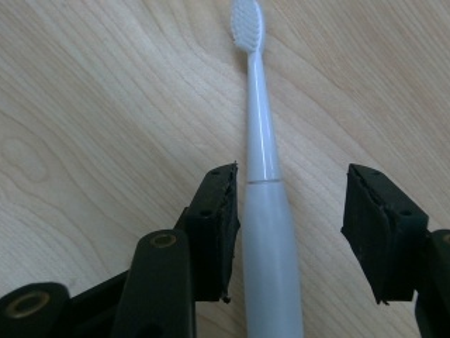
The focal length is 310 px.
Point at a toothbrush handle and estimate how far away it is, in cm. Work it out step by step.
Location: (270, 261)
Endpoints: (244, 262), (295, 258)
Span in the image = sqrt((295 - 244)^2 + (262 - 258)^2) = 51 px
Actual span ≈ 2.2 cm
Distance = focal length * actual span / span in the image = 310 * 2.2 / 51 = 13.4 cm
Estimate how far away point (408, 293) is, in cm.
7.4
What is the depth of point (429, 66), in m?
0.159
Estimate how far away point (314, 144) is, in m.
0.152
